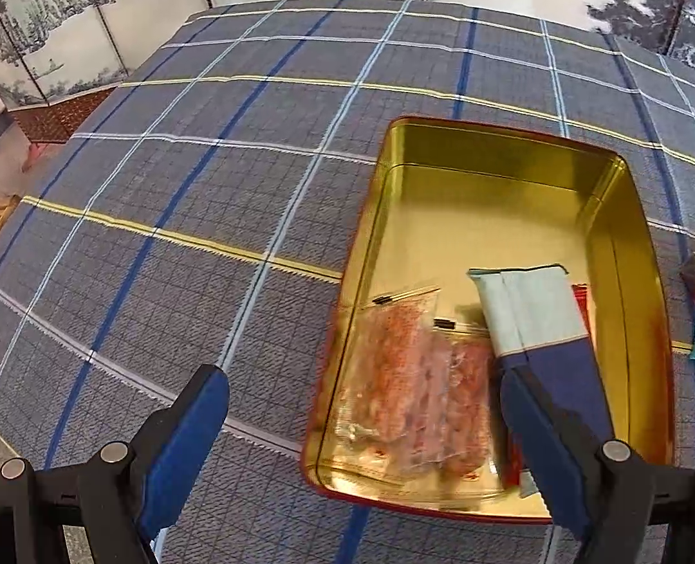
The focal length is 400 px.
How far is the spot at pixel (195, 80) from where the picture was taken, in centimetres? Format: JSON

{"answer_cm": 41.2}

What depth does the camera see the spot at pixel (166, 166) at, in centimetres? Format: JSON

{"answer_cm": 32.8}

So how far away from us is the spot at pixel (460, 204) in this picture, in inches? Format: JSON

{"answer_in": 10.6}

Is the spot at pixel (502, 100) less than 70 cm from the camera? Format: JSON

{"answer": true}

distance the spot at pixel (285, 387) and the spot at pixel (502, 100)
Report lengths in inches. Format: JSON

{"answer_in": 12.7}

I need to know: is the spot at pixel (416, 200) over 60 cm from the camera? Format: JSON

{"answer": false}

